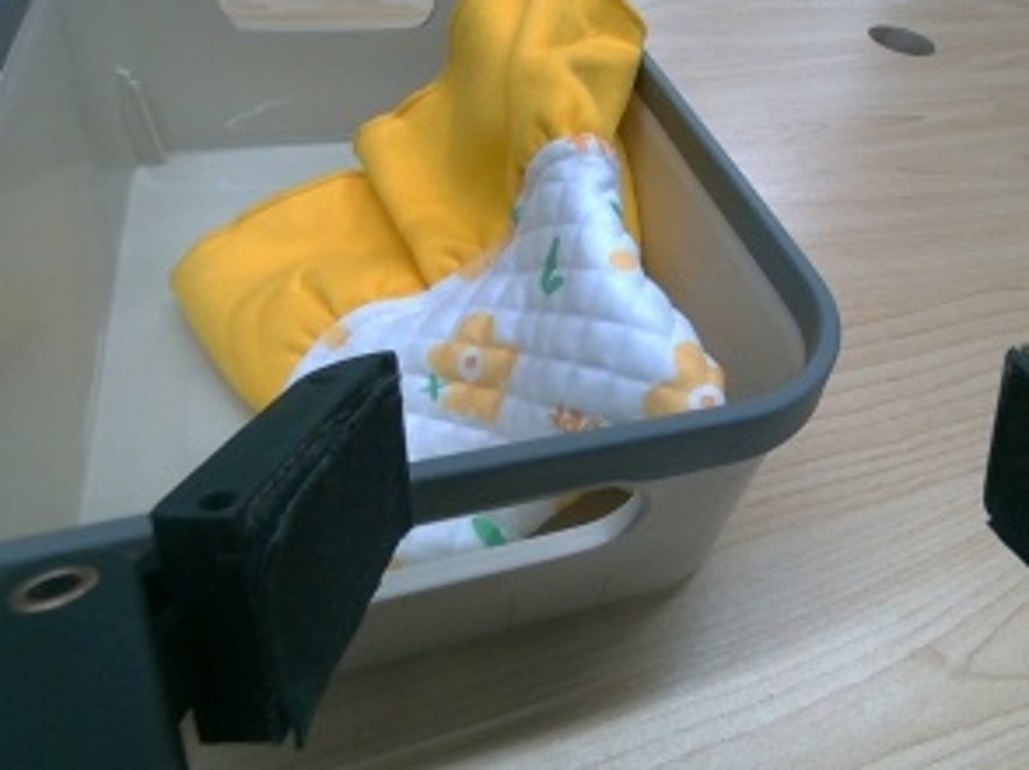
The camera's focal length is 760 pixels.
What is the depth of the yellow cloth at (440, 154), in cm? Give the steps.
Physical size ≈ 16.9 cm
Opposite edges: (210, 352), (622, 0)
Size in pixels = √((622 - 210)² + (352 - 0)²) = 542 px
Depth = focal length · physical size / size in pixels = 760 · 16.9 / 542 = 23.7 cm
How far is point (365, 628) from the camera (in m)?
0.17
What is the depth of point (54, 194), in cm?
23.1
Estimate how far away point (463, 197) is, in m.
0.24
